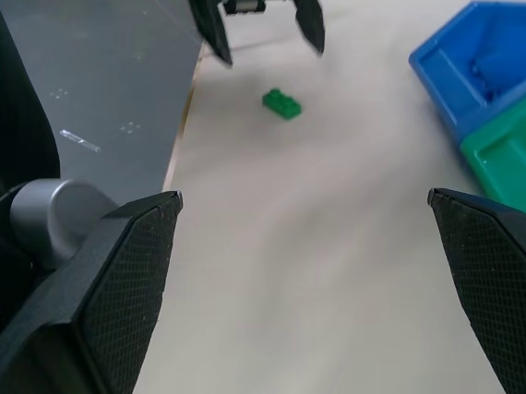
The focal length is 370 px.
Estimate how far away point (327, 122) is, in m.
0.300
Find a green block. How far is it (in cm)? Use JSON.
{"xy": [275, 101], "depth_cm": 29.0}
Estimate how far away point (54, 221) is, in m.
0.328
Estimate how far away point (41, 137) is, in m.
0.589
